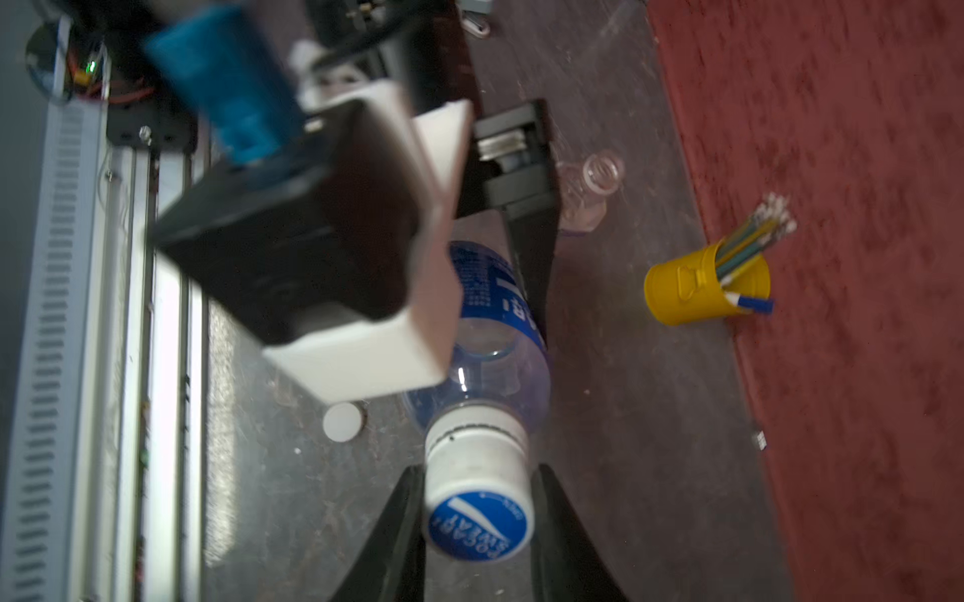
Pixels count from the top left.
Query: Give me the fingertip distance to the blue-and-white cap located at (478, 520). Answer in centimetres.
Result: 1.4 cm
